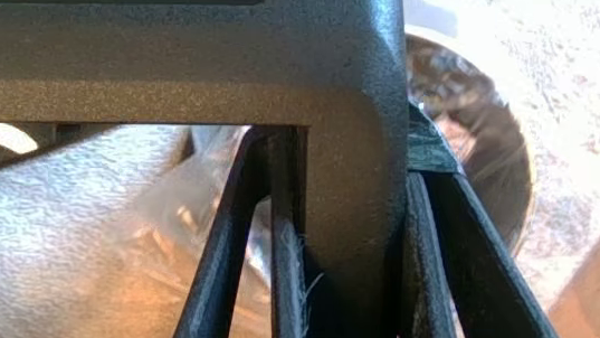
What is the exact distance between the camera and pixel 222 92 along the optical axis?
0.095m

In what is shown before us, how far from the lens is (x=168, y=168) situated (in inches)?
27.40

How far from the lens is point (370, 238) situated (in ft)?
0.335

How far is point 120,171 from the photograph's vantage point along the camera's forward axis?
0.686m

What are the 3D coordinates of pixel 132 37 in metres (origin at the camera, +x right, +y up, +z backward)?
(-0.023, 0.018, -0.096)

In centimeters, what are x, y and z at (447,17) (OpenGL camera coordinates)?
(9.5, 9.8, -46.4)

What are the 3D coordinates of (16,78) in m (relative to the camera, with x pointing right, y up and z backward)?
(-0.038, 0.012, -0.093)

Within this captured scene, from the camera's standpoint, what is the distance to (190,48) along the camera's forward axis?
9.6cm

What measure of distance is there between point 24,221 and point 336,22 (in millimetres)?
630

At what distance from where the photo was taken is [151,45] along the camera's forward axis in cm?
9.6

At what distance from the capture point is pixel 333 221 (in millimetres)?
101

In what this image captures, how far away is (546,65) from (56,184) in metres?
0.529

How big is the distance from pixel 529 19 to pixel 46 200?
1.764 feet

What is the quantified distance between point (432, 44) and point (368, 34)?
1.163ft

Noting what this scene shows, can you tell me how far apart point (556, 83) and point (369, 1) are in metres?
0.742

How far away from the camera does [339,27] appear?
0.099 m

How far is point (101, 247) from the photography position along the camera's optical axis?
0.680 m

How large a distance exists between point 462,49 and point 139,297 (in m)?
0.403
